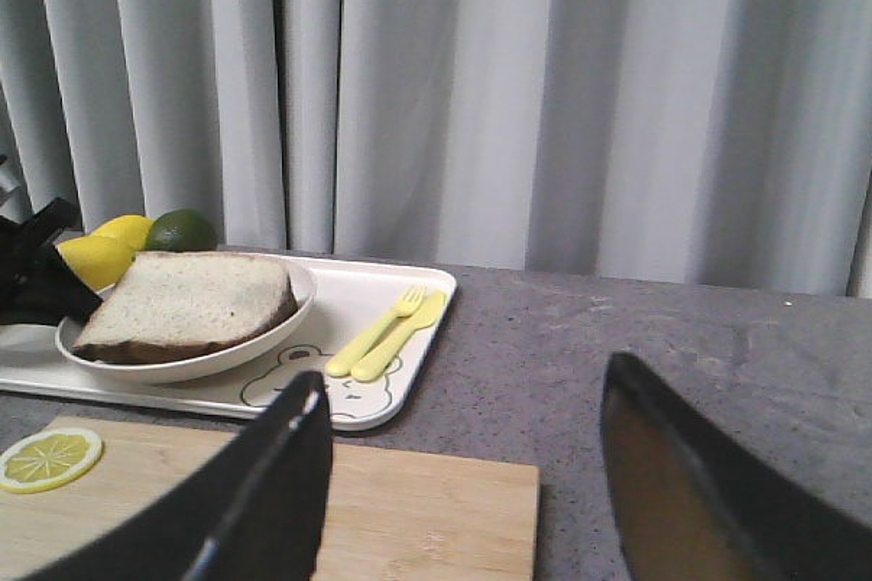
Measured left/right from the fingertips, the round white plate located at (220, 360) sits 17.9 cm left.
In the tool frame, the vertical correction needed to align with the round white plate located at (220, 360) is 20.8 cm down.
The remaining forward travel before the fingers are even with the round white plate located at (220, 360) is 35.5 cm.
